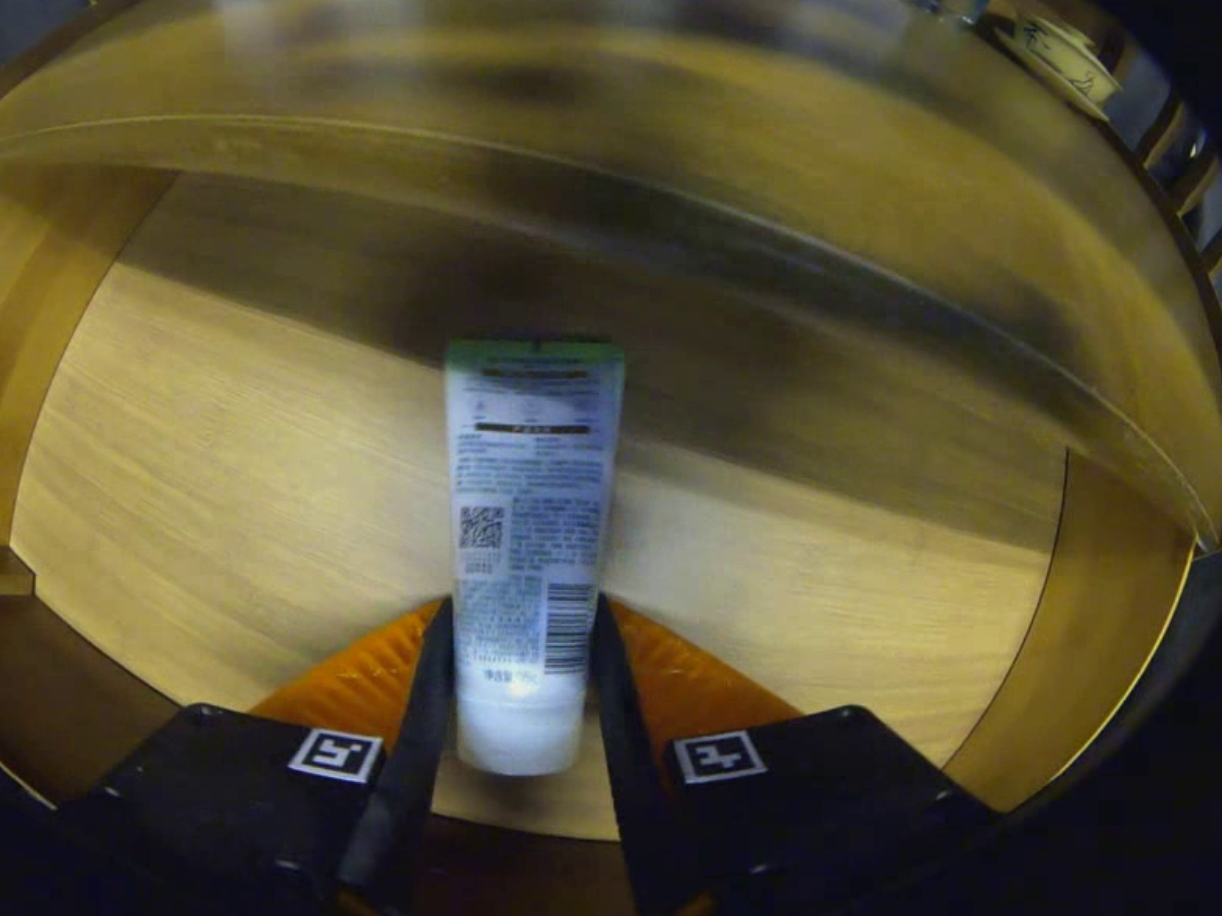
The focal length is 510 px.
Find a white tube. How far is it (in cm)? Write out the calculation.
Position in the image: (528, 487)
Edges: (456, 558), (598, 558)
Apparent size = 598 - 456 = 142 px
True size: about 3.1 cm
Depth = focal length * true size / apparent size = 510 * 3.1 / 142 = 11.1 cm
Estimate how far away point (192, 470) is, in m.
0.146
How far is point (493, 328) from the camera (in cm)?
15.8
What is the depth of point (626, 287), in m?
0.161
